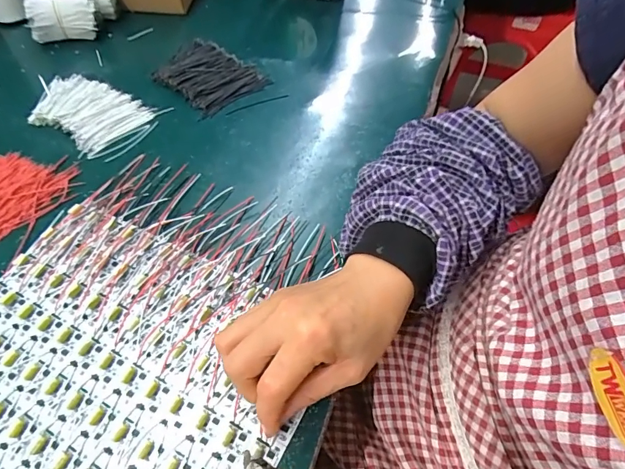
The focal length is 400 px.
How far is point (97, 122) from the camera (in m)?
0.481
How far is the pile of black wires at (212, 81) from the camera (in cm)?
50.4
